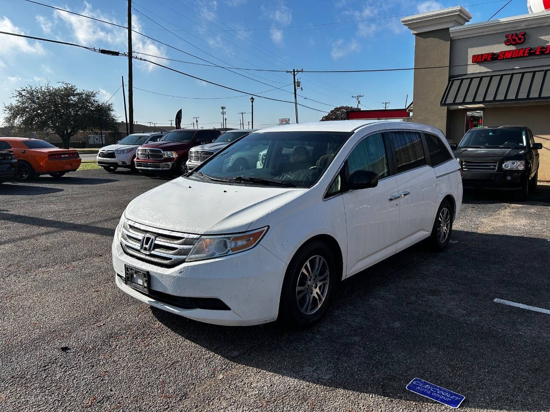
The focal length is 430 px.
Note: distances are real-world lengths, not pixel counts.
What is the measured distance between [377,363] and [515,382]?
2.96 ft

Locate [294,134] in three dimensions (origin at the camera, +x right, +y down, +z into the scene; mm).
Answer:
(207, -775, 4672)

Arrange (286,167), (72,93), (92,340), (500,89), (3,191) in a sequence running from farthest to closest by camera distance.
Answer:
1. (72,93)
2. (500,89)
3. (3,191)
4. (286,167)
5. (92,340)

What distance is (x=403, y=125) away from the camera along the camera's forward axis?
5184 millimetres

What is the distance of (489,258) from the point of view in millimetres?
5770

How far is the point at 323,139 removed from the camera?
4.38 metres

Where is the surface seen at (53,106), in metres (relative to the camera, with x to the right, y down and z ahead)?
(-29.57, -13.31, 57.66)

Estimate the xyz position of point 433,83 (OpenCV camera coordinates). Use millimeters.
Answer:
(6693, -5204, 18219)

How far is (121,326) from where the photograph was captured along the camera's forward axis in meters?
3.72

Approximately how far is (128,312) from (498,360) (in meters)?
3.12

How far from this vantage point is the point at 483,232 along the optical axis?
7.28 m

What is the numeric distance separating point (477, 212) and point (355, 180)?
253 inches

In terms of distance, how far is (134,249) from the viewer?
351 cm

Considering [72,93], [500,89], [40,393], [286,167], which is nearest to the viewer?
[40,393]

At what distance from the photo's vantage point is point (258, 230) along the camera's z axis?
10.4 feet

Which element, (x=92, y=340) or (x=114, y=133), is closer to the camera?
(x=92, y=340)

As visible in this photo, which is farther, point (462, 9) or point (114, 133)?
point (114, 133)

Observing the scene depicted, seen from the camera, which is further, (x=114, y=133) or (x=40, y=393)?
(x=114, y=133)

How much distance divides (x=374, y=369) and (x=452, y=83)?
17.0m

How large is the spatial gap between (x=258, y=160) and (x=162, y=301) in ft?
6.04

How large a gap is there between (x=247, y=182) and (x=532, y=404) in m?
2.75

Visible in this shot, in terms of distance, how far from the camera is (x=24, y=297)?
4.36m

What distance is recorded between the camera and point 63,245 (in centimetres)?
633
